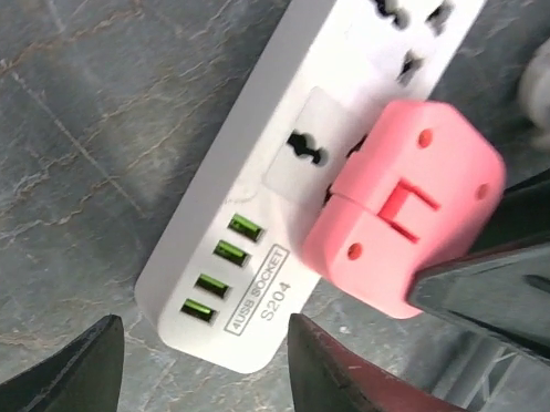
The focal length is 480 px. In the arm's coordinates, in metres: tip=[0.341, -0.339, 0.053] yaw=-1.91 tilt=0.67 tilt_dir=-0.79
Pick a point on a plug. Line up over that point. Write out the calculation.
Plug: at (418, 185)
Going straight down, the gripper lands at: (194, 315)
Offset right in the picture ≈ 0.067 m
Offset up in the picture ≈ 0.043 m
Picture right, in the arm's axes = (cos(yaw), sin(yaw)) = (cos(-1.91), sin(-1.91)) = (-0.333, -0.943)
Picture up, in the arm's axes = (-sin(yaw), cos(yaw)) = (0.943, -0.333)
Move = offset right × picture right + offset up × picture up = 0.067 × (-0.333, -0.943) + 0.043 × (0.943, -0.333) = (0.018, -0.077) m
Target = tip + move = (0.341, -0.339) + (0.018, -0.077) = (0.359, -0.416) m
Distance to move = √(0.018² + (-0.077)²) = 0.079 m
Lined up before moving (within 0.02 m)? 0.079 ≥ 0.02, so no
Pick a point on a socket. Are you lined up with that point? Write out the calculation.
Socket: at (321, 88)
Going straight down, the gripper lands at: (194, 315)
Offset right in the picture ≈ 0.041 m
Offset up in the picture ≈ 0.072 m
Picture right, in the arm's axes = (cos(yaw), sin(yaw)) = (cos(-1.91), sin(-1.91)) = (-0.333, -0.943)
Picture up, in the arm's axes = (-sin(yaw), cos(yaw)) = (0.943, -0.333)
Move = offset right × picture right + offset up × picture up = 0.041 × (-0.333, -0.943) + 0.072 × (0.943, -0.333) = (0.054, -0.063) m
Target = tip + move = (0.341, -0.339) + (0.054, -0.063) = (0.395, -0.402) m
Distance to move = √(0.054² + (-0.063)²) = 0.083 m
Lined up (within 0.02 m)? 0.083 ≥ 0.02, so no
